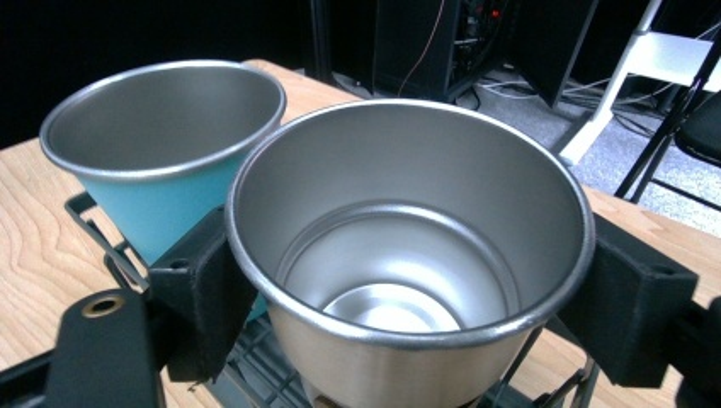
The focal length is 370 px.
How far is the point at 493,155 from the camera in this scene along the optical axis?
0.319 feet

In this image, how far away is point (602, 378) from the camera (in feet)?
0.714

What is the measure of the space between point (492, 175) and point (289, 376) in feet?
0.454

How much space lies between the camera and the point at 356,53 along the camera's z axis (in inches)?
57.37

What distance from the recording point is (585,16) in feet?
4.073

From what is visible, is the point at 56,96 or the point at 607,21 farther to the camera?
the point at 607,21

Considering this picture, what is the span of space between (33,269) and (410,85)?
1.401m

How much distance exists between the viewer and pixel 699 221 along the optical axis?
1.162 meters

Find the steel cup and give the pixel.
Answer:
(408,255)

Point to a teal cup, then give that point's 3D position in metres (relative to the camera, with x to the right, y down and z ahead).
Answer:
(162, 145), at (-0.094, -0.028, 0.175)

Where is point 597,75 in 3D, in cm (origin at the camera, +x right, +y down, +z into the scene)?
(110.5, -59.9, 169.4)

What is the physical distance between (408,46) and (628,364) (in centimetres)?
145.7

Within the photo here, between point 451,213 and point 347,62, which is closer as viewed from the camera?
point 451,213

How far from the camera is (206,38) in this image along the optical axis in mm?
1164

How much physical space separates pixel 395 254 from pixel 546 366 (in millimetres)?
162

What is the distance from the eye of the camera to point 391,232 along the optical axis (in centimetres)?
12.3

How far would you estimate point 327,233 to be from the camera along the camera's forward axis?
117mm

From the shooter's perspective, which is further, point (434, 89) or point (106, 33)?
point (434, 89)

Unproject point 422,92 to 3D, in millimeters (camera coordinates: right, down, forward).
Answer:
(260, -461, 1511)
